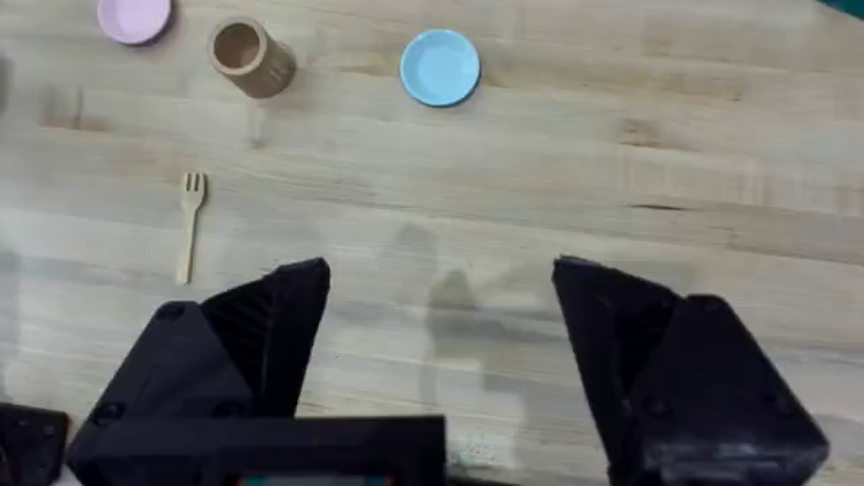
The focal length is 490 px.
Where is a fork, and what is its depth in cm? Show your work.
Location: (193, 186)
Endpoints: (188, 283), (194, 174)
Size in pixels = √((194 - 188)² + (283 - 174)²) = 109 px
Real size ≈ 11.2 cm
Distance from the camera = focal length × real size / size in pixels = 490 × 11.2 / 109 = 50.3 cm
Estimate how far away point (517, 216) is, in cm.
48.4
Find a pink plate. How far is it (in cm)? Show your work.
Location: (132, 19)
Endpoints: (99, 22), (166, 22)
Size in pixels = 166 - 99 = 67 px
Real size ≈ 7.2 cm
Distance from the camera = focal length × real size / size in pixels = 490 × 7.2 / 67 = 52.7 cm
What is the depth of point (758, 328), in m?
0.462
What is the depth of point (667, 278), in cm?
47.1
